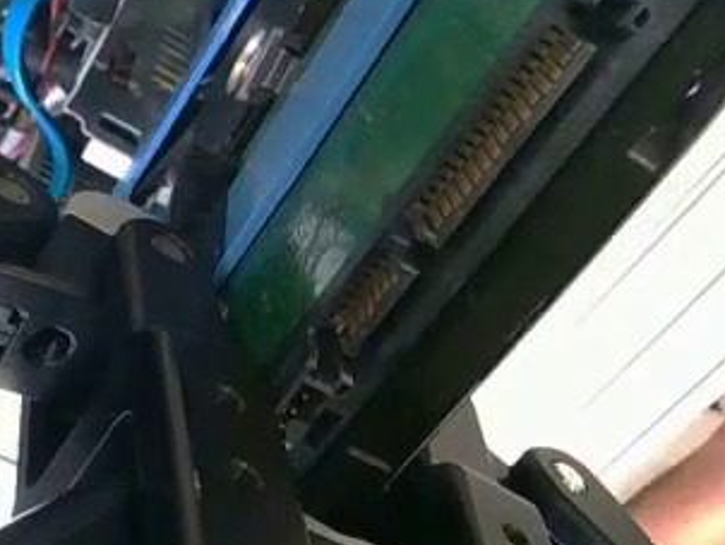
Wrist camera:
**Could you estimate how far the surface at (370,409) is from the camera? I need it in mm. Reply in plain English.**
The surface at (370,409) is at a depth of 109 mm.

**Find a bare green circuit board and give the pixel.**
(406,152)

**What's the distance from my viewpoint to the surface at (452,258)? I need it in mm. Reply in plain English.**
The camera is separated from the surface at (452,258) by 102 mm.

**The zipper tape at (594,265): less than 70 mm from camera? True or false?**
I'd need a view that shows the zipper tape, and this one doesn't.

